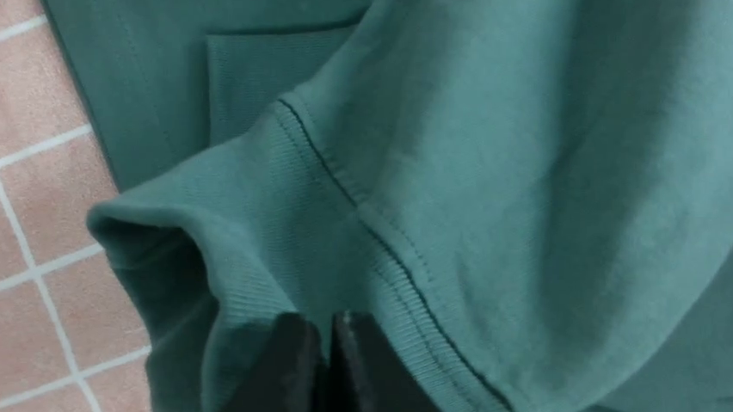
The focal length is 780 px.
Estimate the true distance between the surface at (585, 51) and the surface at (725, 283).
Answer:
roughly 0.105 meters
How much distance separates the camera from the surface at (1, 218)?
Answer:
roughly 0.261 meters
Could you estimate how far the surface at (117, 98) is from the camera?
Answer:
roughly 0.253 meters
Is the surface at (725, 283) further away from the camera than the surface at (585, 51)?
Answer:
yes
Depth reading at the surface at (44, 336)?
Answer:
roughly 0.267 meters
